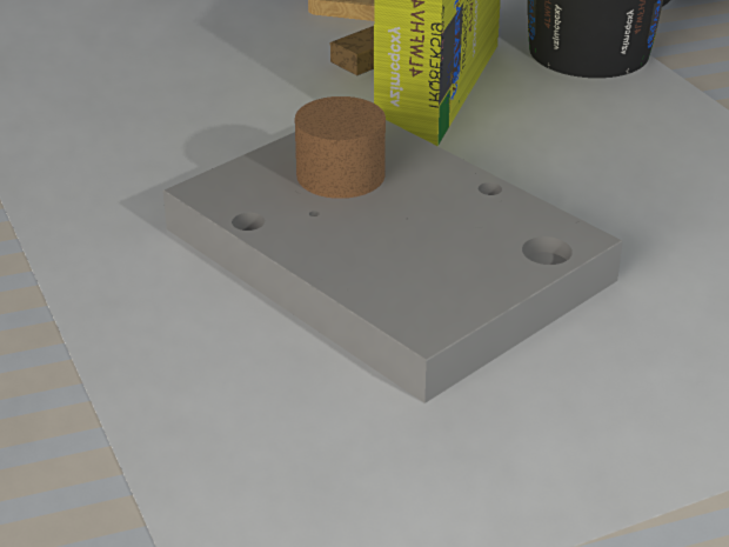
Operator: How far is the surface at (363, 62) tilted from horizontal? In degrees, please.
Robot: 90°
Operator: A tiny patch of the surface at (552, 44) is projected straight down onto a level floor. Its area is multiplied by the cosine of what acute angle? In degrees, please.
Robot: 84°
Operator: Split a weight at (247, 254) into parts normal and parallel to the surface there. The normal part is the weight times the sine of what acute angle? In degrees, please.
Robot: 0°
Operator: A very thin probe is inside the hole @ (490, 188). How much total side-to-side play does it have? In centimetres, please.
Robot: 1.3 centimeters
